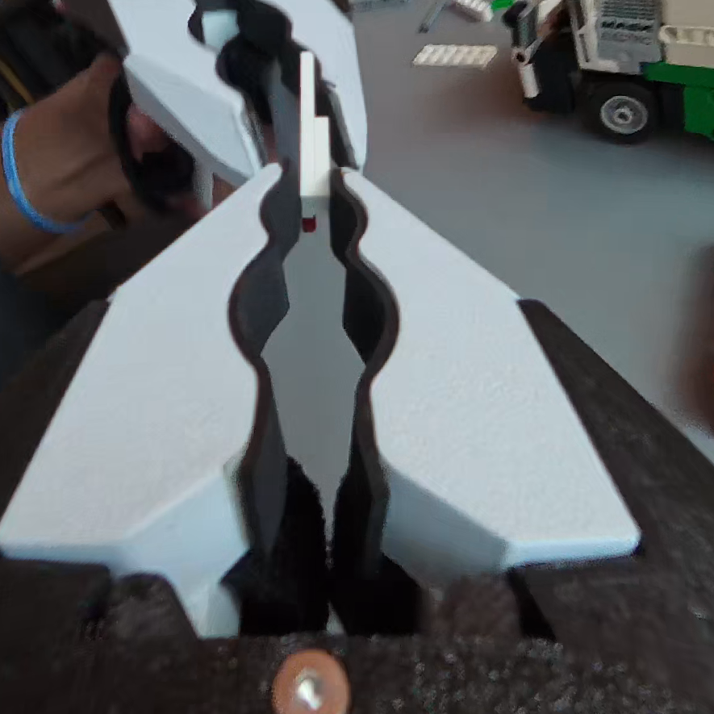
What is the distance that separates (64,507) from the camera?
0.070 meters

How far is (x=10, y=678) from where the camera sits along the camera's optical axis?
0.057m

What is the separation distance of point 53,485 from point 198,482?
1.5cm

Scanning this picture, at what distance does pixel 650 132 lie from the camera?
25.7 centimetres

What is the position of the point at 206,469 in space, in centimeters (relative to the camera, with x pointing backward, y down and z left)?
(-7.3, 1.1, 1.7)

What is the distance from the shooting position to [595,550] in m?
0.069

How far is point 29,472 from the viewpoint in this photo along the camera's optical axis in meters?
0.072

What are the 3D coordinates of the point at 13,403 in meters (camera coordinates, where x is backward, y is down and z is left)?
(-0.078, 0.005, 0.042)

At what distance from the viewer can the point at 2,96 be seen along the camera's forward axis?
61.1 cm

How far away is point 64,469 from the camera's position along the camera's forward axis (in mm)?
73

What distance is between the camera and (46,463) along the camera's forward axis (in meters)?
0.073

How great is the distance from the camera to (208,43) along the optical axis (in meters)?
0.216

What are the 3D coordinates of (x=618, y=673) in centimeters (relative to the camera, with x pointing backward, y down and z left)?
(-5.7, 2.4, -2.0)
